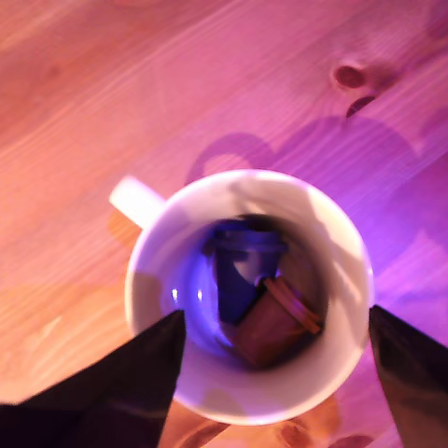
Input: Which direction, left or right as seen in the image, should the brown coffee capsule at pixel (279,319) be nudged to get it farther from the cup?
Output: Right.
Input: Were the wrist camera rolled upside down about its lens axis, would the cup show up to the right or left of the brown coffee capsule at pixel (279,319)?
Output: Right.
